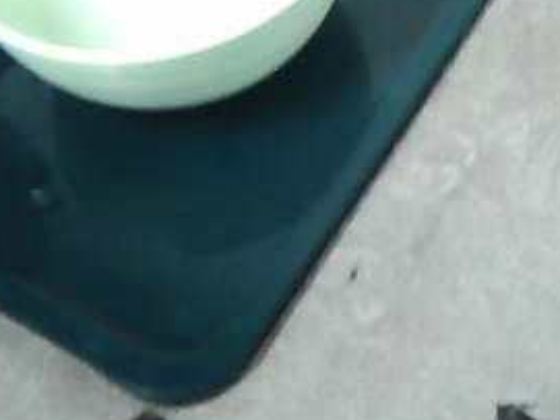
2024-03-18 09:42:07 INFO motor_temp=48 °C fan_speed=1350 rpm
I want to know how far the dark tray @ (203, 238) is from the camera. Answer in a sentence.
The distance from the camera to the dark tray @ (203, 238) is 30.0 cm.

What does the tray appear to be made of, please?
It looks like plastic.

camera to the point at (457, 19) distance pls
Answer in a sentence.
The point at (457, 19) lies at roughly 32.8 cm from the camera.

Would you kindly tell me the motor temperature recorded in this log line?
48 °C

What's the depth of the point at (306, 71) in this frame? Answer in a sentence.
The distance between the lens and the point at (306, 71) is 32.9 cm.

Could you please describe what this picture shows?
A pale green, rounded dish, only partly in view, sits on a dark tray with a rounded corner, which rests on a mottled grey surface.

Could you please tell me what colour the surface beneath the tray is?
The surface beneath the tray is grey.

